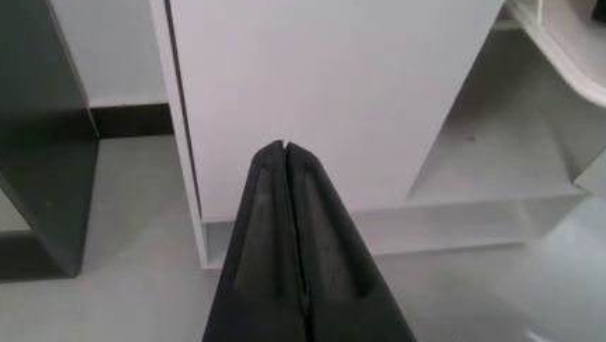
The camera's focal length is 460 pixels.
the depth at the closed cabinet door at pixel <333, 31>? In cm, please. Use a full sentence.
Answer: The image puts the closed cabinet door at pixel <333, 31> at a depth of 33.1 cm.
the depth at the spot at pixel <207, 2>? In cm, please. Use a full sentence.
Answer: The image puts the spot at pixel <207, 2> at a depth of 29.2 cm.
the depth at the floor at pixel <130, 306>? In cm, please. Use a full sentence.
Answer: The image puts the floor at pixel <130, 306> at a depth of 56.6 cm.
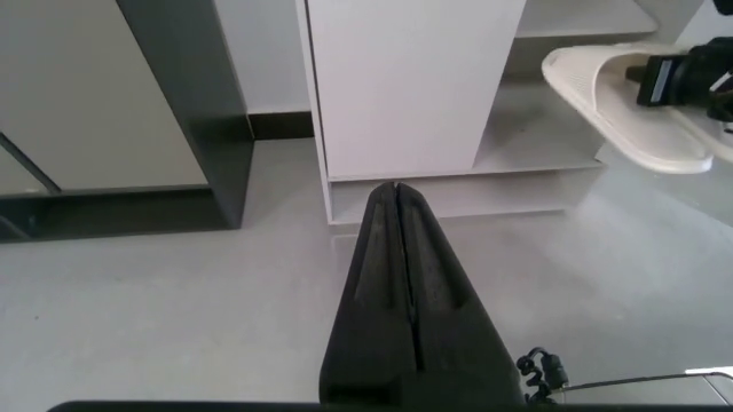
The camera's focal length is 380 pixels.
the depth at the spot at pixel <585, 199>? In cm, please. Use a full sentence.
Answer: The image puts the spot at pixel <585, 199> at a depth of 74.8 cm.
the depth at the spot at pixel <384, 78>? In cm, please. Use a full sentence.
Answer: The image puts the spot at pixel <384, 78> at a depth of 45.6 cm.
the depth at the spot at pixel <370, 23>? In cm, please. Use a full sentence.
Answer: The image puts the spot at pixel <370, 23> at a depth of 39.9 cm.
